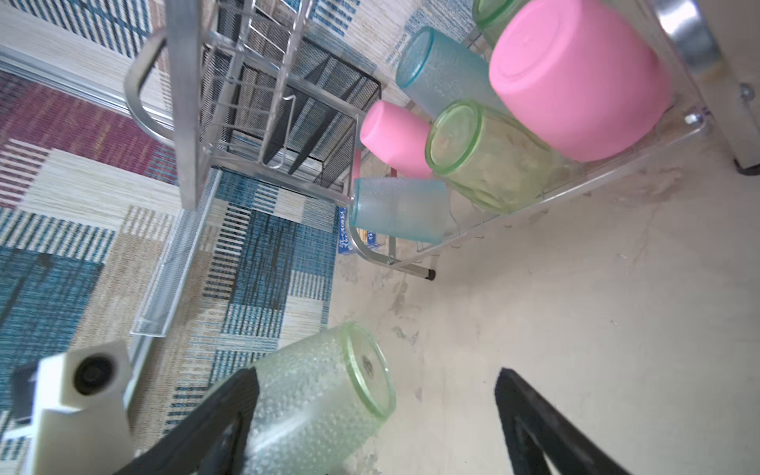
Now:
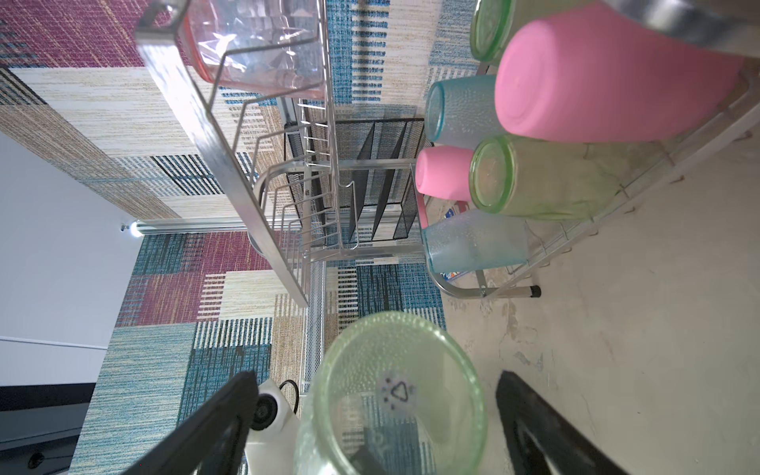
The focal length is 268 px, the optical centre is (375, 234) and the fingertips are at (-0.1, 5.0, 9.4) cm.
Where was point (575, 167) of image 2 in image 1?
[523, 157]
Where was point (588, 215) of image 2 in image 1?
[508, 209]
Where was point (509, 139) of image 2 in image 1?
[483, 106]
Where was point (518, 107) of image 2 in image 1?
[516, 66]
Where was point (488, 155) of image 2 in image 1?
[458, 116]
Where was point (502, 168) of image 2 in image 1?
[469, 132]
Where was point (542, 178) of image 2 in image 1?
[497, 154]
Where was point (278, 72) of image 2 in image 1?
out of view
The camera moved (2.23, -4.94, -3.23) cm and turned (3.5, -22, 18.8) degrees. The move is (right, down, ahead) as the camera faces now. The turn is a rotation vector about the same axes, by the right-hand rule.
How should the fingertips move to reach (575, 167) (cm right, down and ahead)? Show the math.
In image 1: (523, 157)
Lens distortion: small
Corrected for the turn = (523, 157) rotated by (-3.5, 22, -18.8) degrees = (647, 74)
Shift in y = 74 - 167 = -93 px
Pixels from centre = 74 - 234 = -160 px
Depth = (focal length * move down - pixels from centre * move ahead) / shift = (268 * (-4.94) - (-160) * (-3.23)) / (-93) = (-1323.92 - 516.8) / (-93) = -1840.72 / (-93) = 19.8 cm
Right of the camera: about 14.8 cm
Down from the camera: about -4.7 cm
Offset = (right, down, depth) - fingertips = (14.8, -4.7, 19.8) - (-0.1, 5.0, 9.4) = (14.9, -9.7, 10.4) cm
If I closed now, would that point be between the fingertips? no
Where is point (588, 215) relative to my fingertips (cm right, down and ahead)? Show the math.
In image 1: (508, 209)
Lens distortion: small
Corrected for the turn = (508, 209) rotated by (-3.5, 22, -18.8) degrees = (651, 145)
Shift in y = 145 - 215 = -70 px
Pixels from centre = 145 - 234 = -89 px
Depth = (focal length * move down - pixels from centre * move ahead) / shift = (268 * (-4.94) - (-89) * (-3.23)) / (-70) = (-1323.92 - 287.47) / (-70) = -1611.39 / (-70) = 23.0 cm
Right of the camera = (x - centre x) * depth / focal length = (588 - 375) * 23.0 / 268 = 18.3 cm
Down from the camera = (y - centre y) * depth / focal length = (215 - 234) * 23.0 / 268 = -1.6 cm
Offset = (right, down, depth) - fingertips = (18.3, -1.6, 23.0) - (-0.1, 5.0, 9.4) = (18.4, -6.6, 13.6) cm
If I closed now, would that point be between the fingertips? no
